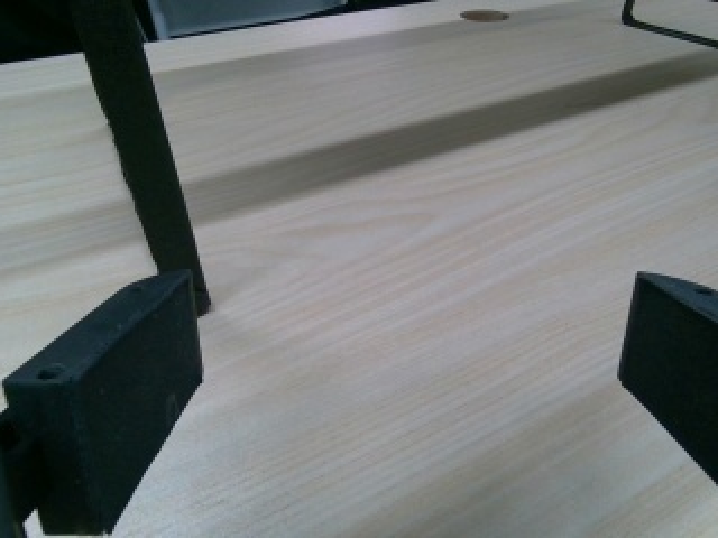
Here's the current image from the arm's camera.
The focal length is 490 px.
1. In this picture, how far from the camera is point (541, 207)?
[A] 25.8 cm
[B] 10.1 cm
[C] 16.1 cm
A
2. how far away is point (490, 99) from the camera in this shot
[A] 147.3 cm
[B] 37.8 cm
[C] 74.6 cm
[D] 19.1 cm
B
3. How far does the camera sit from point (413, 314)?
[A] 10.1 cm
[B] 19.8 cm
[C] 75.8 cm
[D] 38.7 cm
B
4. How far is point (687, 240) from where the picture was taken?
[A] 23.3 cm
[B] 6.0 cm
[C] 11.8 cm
A
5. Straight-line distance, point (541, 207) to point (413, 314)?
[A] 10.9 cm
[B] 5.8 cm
A
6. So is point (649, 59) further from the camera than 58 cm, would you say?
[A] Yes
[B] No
B
